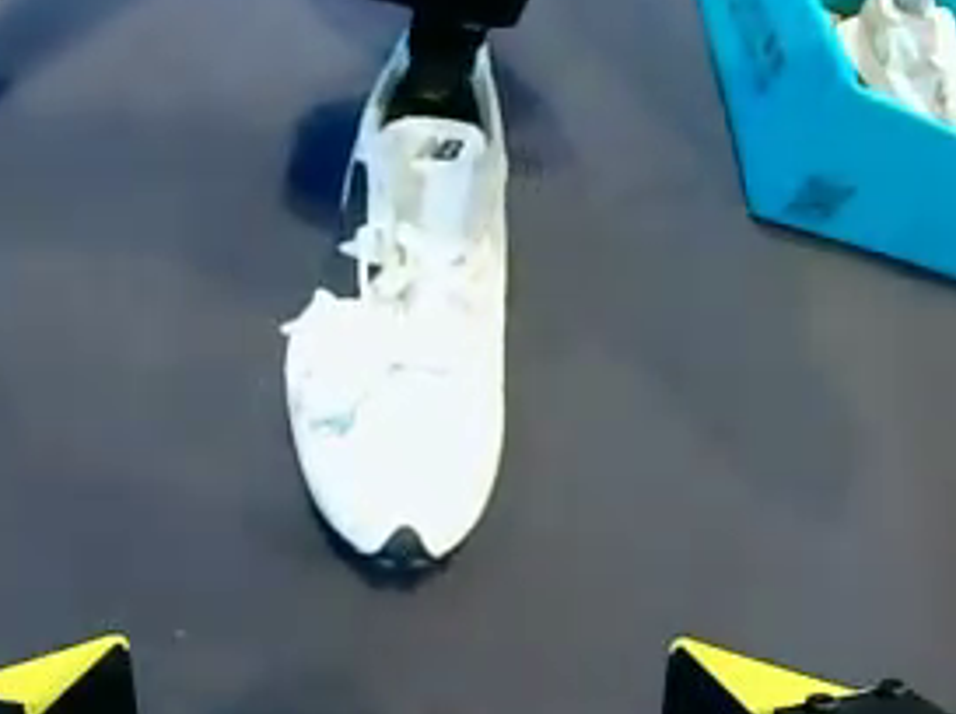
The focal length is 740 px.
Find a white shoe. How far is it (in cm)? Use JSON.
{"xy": [397, 348], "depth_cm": 32.7}
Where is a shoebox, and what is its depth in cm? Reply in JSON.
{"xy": [856, 169], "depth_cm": 42.1}
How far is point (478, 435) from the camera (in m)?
0.333
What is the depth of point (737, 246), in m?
0.474
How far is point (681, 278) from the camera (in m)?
0.455
